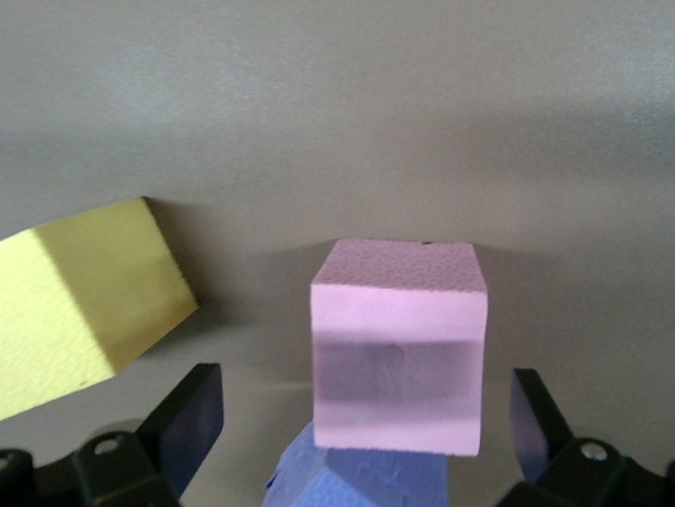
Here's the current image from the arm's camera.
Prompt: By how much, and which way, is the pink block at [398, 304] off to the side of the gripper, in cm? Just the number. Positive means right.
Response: +1.0

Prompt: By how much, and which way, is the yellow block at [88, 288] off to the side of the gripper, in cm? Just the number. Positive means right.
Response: -10.3

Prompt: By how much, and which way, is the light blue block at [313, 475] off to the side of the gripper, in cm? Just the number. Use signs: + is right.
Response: -2.1

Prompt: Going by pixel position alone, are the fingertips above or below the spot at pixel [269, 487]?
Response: above

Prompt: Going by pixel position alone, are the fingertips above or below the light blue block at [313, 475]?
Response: above

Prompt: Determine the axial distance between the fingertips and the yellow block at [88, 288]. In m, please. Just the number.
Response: 0.016

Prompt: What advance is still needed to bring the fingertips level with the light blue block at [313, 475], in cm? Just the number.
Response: 1.2

